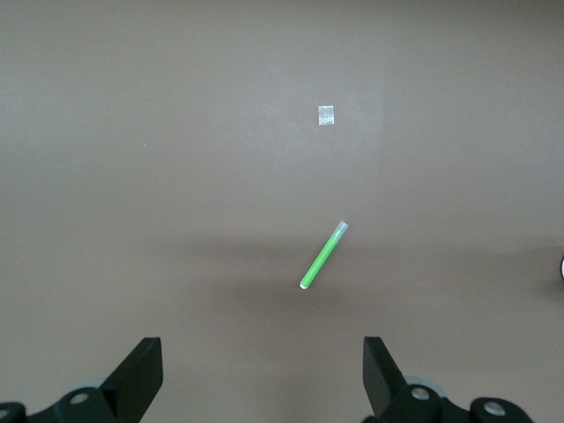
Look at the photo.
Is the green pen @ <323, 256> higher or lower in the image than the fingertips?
higher
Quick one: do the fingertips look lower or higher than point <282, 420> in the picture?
higher
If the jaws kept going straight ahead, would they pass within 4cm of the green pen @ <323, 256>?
no
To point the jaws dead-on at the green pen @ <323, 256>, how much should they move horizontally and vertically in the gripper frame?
right by 7.4cm, down by 4.0cm
